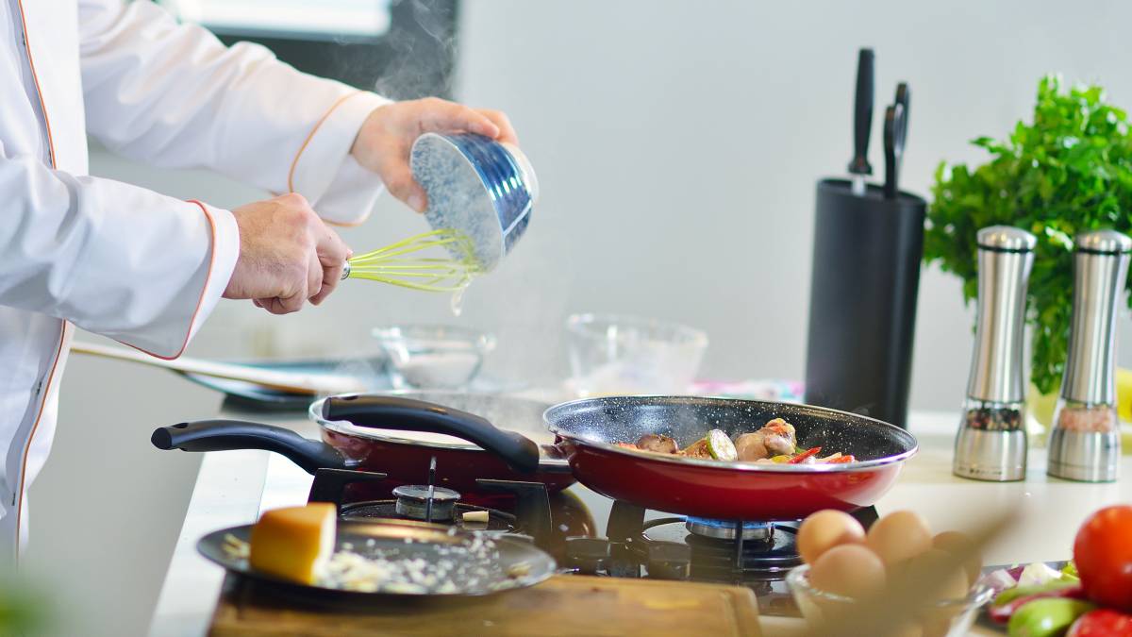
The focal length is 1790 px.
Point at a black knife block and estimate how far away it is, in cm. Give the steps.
Pixel: (864, 299)
Edges: (859, 412), (871, 186)
Size in pixels = √((871 − 859)² + (412 − 186)²) = 226 px
Physical size ≈ 22.0 cm
Distance from the camera = focal length × physical size / size in pixels = 1790 × 22.0 / 226 = 174.2 cm
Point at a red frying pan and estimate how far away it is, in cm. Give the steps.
Pixel: (728, 478)
Edges: (558, 444), (898, 468)
Size in pixels = √((898 − 558)² + (468 − 444)²) = 341 px
Physical size ≈ 24.0 cm
Distance from the camera = focal length × physical size / size in pixels = 1790 × 24.0 / 341 = 126.0 cm
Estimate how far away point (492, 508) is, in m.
1.350
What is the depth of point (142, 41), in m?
1.731
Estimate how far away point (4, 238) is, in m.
1.260
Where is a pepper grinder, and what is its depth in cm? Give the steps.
Pixel: (997, 361)
Edges: (989, 479), (1007, 226)
Size in pixels = √((1007 − 989)² + (479 − 226)²) = 254 px
Physical size ≈ 22.8 cm
Distance from the camera = focal length × physical size / size in pixels = 1790 × 22.8 / 254 = 160.7 cm
